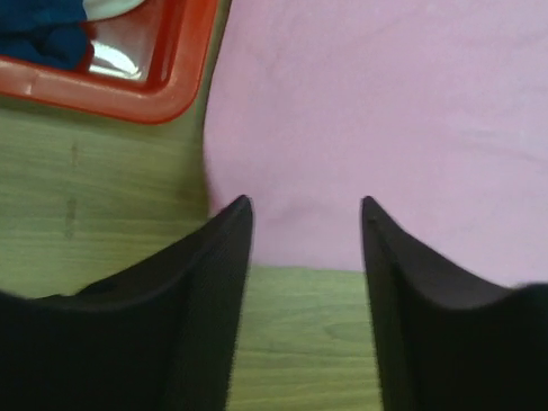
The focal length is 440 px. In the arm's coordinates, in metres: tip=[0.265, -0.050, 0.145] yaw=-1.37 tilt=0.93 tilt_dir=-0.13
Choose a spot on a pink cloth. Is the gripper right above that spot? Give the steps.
Pink cloth: pixel (450, 47)
Going straight down, the gripper lands at: (225, 177)
Offset right in the image ~ 0.168 m
Offset up in the image ~ 0.092 m
Image right, in the arm's axes = (cos(yaw), sin(yaw)) = (cos(-1.37), sin(-1.37)) = (0.199, -0.980)
Image up, in the arm's axes = (-sin(yaw), cos(yaw)) = (0.980, 0.199)
Move = offset right * image right + offset up * image up = 0.168 * (0.199, -0.980) + 0.092 * (0.980, 0.199) = (0.124, -0.146) m
Goal = tip + move = (0.265, -0.050) + (0.124, -0.146) = (0.389, -0.196) m
Distance to move = sqrt(0.124**2 + (-0.146)**2) = 0.192 m
Lined up (within 0.02 m)? 0.192 >= 0.02, so no
